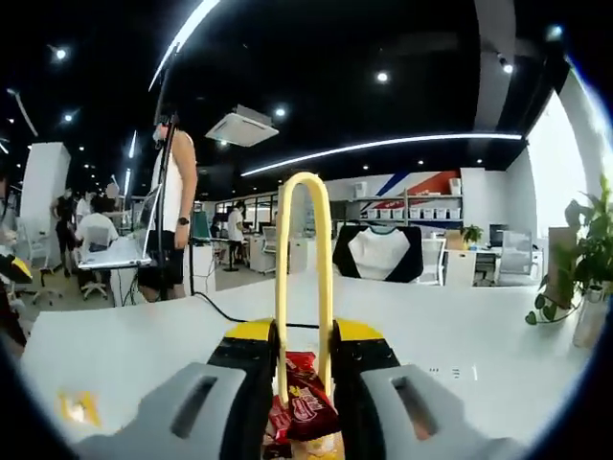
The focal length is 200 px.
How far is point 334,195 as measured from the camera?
5.413m

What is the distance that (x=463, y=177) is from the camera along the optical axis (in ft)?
11.220

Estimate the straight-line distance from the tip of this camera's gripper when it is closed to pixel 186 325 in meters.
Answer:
0.399

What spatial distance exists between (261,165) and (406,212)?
12.014ft

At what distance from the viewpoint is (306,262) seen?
331.4 cm

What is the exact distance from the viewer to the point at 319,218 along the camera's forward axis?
0.096 m

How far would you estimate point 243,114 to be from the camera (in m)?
2.468

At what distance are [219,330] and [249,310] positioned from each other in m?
0.132

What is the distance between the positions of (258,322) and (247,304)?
502 mm

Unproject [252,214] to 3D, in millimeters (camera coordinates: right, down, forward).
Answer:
(-1456, -413, 5555)

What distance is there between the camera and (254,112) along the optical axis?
2.587 metres

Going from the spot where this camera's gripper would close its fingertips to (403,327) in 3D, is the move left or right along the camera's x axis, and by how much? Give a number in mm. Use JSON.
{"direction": "right", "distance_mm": 222}

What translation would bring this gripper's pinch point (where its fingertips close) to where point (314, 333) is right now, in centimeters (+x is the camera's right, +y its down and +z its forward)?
(1.1, 17.0, 26.3)

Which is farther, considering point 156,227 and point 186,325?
point 156,227

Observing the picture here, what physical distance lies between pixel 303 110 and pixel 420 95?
186.7cm

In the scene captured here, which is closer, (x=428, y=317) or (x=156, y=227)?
(x=428, y=317)

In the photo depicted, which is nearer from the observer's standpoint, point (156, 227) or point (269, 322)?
point (269, 322)

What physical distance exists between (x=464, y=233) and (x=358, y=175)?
371.7cm

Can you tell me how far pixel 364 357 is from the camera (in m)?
0.065

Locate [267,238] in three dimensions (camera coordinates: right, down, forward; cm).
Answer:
(-70.6, 18.1, 388.0)

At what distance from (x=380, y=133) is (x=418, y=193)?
1.839 m

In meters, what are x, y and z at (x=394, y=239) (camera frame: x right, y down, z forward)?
(0.446, 0.051, 0.928)

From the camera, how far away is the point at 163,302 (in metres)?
0.461

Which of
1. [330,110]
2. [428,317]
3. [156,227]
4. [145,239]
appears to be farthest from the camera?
[330,110]

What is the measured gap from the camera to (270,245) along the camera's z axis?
12.630 feet

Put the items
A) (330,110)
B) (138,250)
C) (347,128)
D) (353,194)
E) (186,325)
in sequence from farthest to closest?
(353,194)
(347,128)
(330,110)
(138,250)
(186,325)

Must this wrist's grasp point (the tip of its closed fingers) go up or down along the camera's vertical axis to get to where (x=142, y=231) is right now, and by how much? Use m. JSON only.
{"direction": "up", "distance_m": 0.046}
